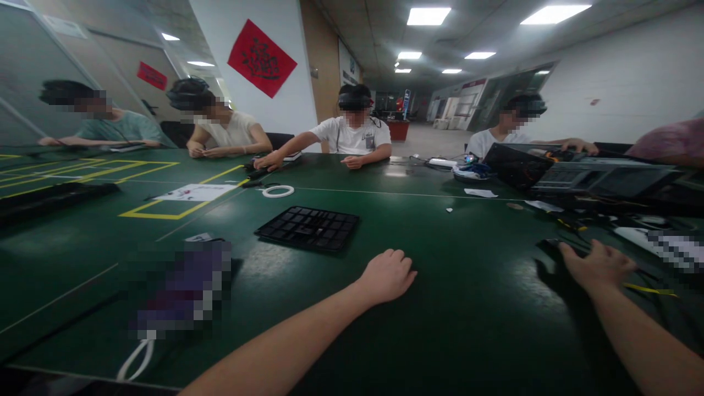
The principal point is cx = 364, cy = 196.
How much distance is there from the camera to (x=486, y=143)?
54.45 inches

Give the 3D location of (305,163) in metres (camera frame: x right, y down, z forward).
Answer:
(-0.361, -0.270, 1.049)

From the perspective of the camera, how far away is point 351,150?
1217 mm

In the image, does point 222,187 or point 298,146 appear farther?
point 298,146

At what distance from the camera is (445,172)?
93.4 cm

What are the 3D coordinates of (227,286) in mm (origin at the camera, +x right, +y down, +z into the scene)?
(-290, 252, 363)

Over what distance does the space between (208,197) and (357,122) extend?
1012mm

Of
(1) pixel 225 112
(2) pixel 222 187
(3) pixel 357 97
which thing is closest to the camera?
(2) pixel 222 187

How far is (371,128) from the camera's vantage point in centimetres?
117.6

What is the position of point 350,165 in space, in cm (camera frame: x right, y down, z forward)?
(-7.2, -21.3, 86.9)

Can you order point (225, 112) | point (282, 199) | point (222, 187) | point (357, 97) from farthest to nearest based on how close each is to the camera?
point (225, 112), point (357, 97), point (222, 187), point (282, 199)

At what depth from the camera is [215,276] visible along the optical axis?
0.342 m

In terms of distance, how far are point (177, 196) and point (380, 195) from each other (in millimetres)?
776

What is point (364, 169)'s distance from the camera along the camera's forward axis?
37.83 inches

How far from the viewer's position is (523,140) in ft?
4.348

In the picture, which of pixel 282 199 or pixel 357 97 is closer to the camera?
pixel 282 199

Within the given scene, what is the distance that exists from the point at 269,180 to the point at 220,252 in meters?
0.507

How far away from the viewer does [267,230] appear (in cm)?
44.9

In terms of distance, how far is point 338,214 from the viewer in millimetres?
524

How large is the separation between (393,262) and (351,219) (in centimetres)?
21.8

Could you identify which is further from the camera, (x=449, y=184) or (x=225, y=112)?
(x=225, y=112)

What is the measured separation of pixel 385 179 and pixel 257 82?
319.7 cm

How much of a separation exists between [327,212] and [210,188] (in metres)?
0.565
